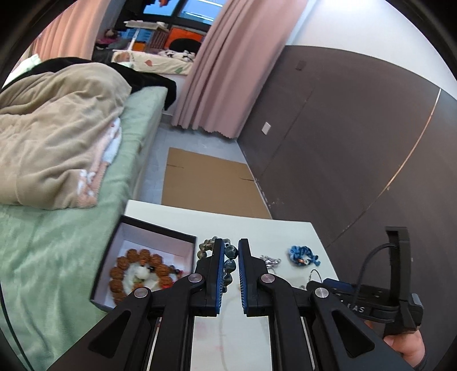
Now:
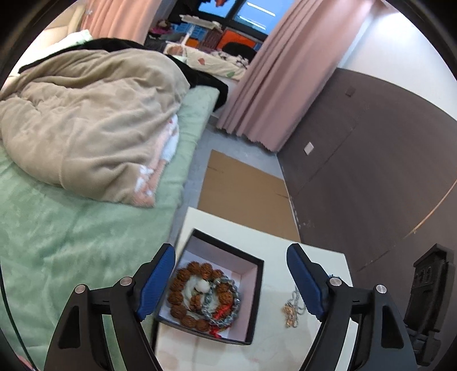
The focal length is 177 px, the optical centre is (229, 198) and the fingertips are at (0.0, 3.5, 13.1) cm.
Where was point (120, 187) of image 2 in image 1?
[66, 193]
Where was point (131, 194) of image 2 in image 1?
[75, 197]
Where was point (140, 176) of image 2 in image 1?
[80, 179]
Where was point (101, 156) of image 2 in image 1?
[46, 168]
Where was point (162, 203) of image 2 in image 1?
[105, 200]
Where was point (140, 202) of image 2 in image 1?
[83, 203]
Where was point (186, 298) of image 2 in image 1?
[127, 286]
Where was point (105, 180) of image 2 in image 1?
[51, 189]
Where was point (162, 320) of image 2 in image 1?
[107, 308]
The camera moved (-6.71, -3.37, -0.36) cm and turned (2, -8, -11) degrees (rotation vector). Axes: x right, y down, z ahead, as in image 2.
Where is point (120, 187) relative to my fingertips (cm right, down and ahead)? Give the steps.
Match in image 1: (66, 193)
Lens distortion: too large to triangulate
Depth ≈ 24.3 cm
Right of the camera ≈ -17.5 cm
Down from the camera ≈ -1.7 cm
Offset = (right, down, depth) - fingertips = (-17.5, -1.7, 24.3) - (0.0, 3.5, 13.1) = (-17.5, -5.2, 11.2) cm
Is that point where the fingertips would close? no
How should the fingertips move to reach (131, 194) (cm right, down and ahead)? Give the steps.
Match in image 1: (75, 197)
Lens distortion: too large to triangulate
Depth ≈ 24.8 cm
Right of the camera ≈ -15.5 cm
Down from the camera ≈ -0.7 cm
Offset = (right, down, depth) - fingertips = (-15.5, -0.7, 24.8) - (0.0, 3.5, 13.1) = (-15.5, -4.2, 11.7) cm
Is that point where the fingertips would close? no
